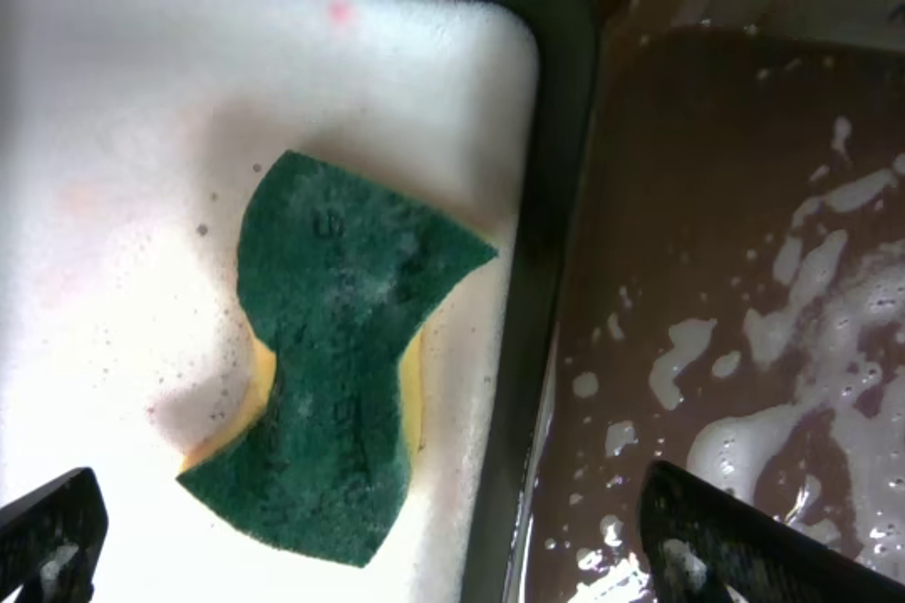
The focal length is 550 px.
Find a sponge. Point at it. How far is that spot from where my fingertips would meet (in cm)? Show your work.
Where the fingertips would meet: pixel (367, 495), depth ≈ 9.5 cm
Sponge: pixel (332, 386), depth ≈ 16.7 cm
Forward = object depth − fingertip depth = 16.7 − 9.5 = 7.2 cm
Right of the fingertips ≈ -1.1 cm
Down from the fingertips ≈ -0.8 cm
Total distance = √(forward² + right² + down²) = √(7.2² + (-1.1)² + (-0.8)²) = 7.3 cm
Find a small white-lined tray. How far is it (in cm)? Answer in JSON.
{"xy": [72, 200], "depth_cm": 17.6}
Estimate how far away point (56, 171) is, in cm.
17.4
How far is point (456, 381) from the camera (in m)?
0.19
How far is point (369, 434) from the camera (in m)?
0.17
